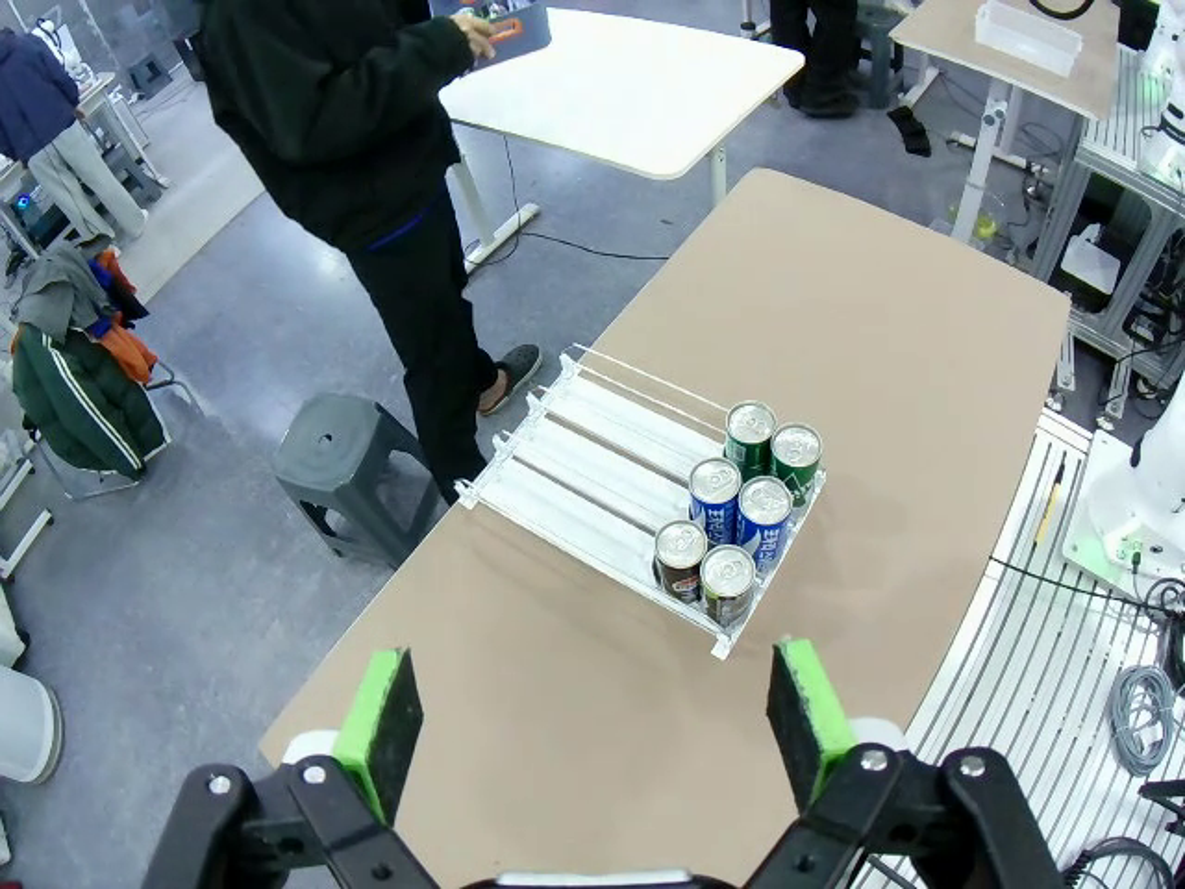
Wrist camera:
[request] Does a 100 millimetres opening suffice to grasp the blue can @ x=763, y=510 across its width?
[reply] Yep.
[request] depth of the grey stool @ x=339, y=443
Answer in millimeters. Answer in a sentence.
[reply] The image puts the grey stool @ x=339, y=443 at a depth of 1501 millimetres.
